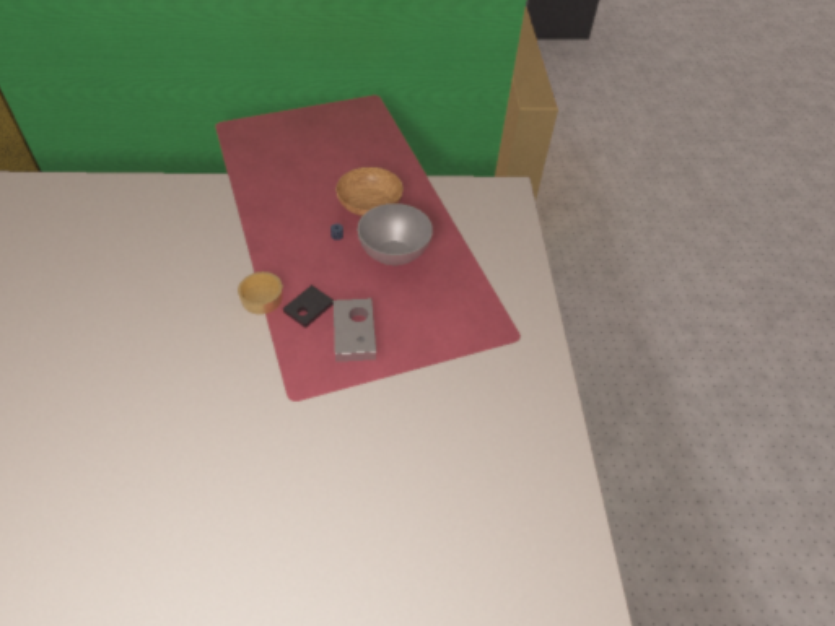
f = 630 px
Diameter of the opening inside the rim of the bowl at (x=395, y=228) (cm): 11.5 cm
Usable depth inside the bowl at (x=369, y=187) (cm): 3.2 cm
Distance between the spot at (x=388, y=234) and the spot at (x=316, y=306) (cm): 19.3 cm
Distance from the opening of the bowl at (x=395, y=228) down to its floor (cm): 5.4 cm
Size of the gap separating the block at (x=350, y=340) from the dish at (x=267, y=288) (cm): 8.1 cm
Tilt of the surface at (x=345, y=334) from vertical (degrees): 90°
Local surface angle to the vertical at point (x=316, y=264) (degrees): 90°
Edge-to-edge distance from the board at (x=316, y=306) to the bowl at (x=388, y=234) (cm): 9.3 cm
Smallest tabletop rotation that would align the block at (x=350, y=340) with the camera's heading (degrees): 10°
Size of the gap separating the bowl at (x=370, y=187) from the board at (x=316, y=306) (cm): 16.8 cm
